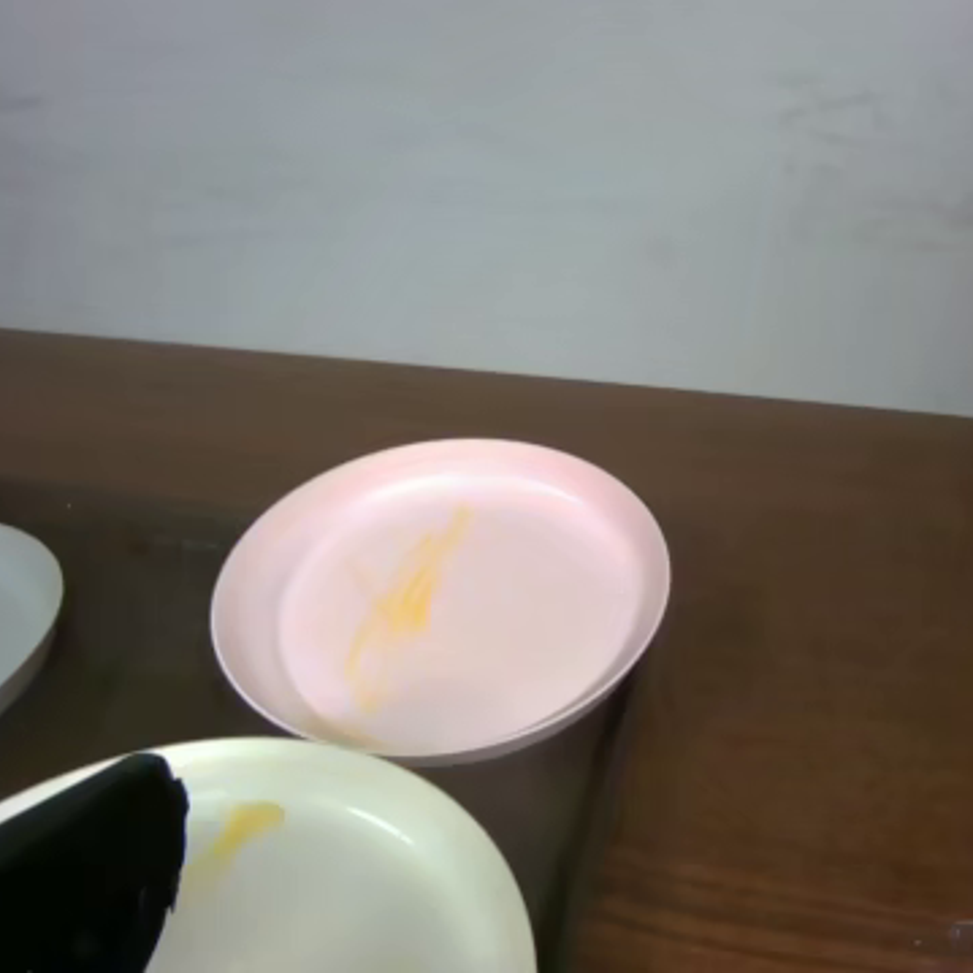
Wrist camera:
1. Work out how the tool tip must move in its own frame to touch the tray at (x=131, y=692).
18.4 centimetres left, 14.7 centimetres down, 20.5 centimetres forward
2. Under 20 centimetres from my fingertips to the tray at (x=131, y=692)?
no
